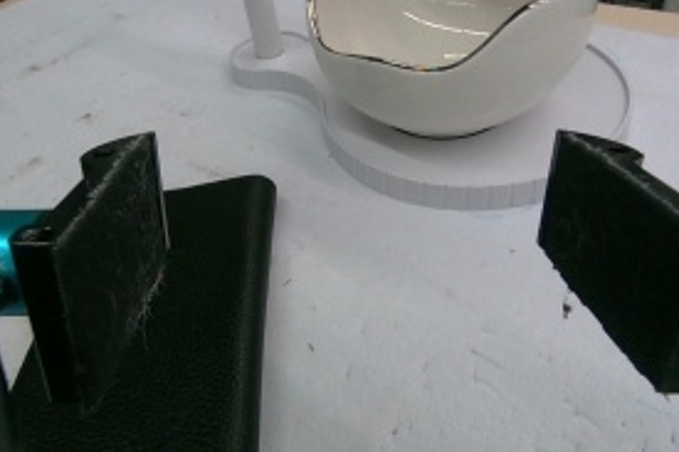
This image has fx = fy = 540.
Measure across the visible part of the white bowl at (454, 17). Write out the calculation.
Real size ≈ 12.4 cm
Edge pixels: (309, 17), (591, 17)
Size in the image = 591 − 309 = 282 px
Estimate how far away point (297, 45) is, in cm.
37.8
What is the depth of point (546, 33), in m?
0.213
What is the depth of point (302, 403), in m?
0.196
